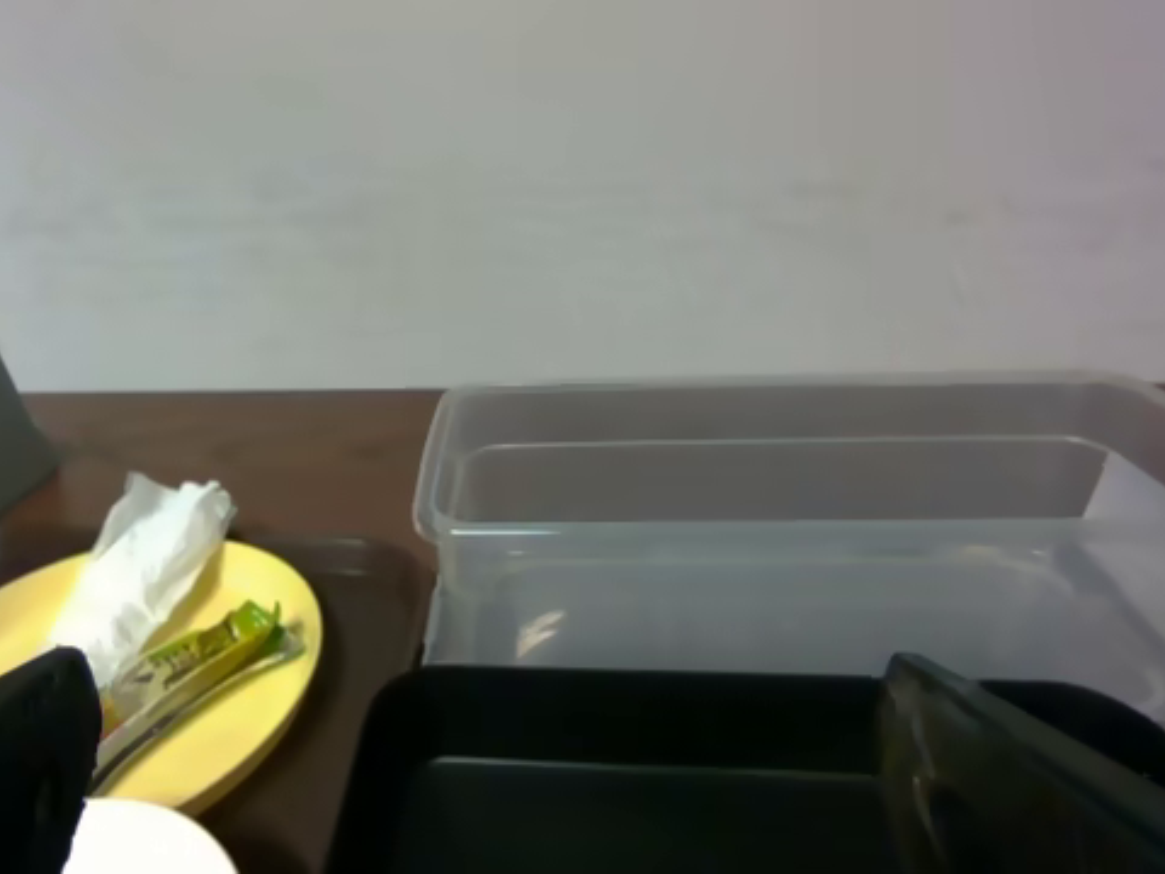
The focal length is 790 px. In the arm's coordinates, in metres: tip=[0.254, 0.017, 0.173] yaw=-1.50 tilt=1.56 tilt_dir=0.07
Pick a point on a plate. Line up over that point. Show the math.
Plate: at (243, 693)
Going straight down, the gripper lands: below the picture
Offset right in the picture ~ -0.118 m
Offset up in the picture ~ 0.187 m
Picture right, in the arm's axes = (cos(yaw), sin(yaw)) = (cos(-1.50), sin(-1.50)) = (0.071, -0.997)
Picture up, in the arm's axes = (-sin(yaw), cos(yaw)) = (0.997, 0.071)
Move = offset right * picture right + offset up * picture up = -0.118 * (0.071, -0.997) + 0.187 * (0.997, 0.071) = (0.178, 0.131) m
New position = tip + move = (0.254, 0.017) + (0.178, 0.131) = (0.432, 0.148) m
Length of the move = sqrt(0.178**2 + 0.131**2) = 0.221 m
Already lined up (within 0.02 m)? 0.221 >= 0.02, so no
